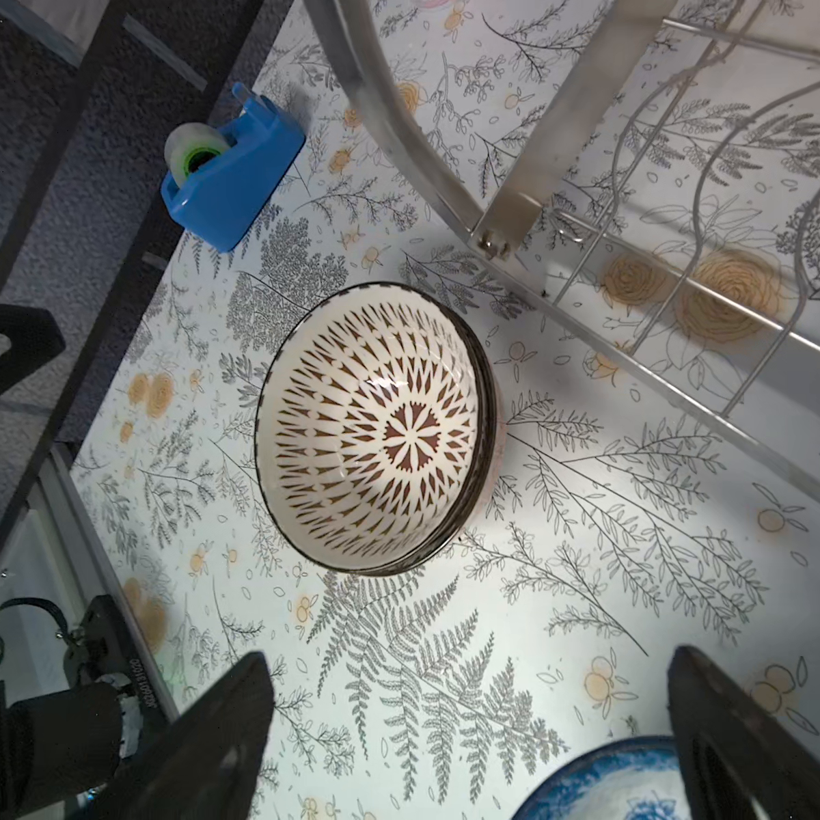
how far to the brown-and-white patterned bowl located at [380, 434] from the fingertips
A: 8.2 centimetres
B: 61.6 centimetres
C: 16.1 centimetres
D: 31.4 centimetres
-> C: 16.1 centimetres
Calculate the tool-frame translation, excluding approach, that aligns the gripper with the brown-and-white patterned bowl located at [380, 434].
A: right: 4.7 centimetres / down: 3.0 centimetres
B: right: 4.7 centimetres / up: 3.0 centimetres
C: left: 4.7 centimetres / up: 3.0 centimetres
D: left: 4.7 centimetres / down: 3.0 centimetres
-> D: left: 4.7 centimetres / down: 3.0 centimetres
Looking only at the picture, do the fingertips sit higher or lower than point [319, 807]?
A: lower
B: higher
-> B: higher
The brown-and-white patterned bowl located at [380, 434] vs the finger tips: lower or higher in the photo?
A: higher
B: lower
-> A: higher
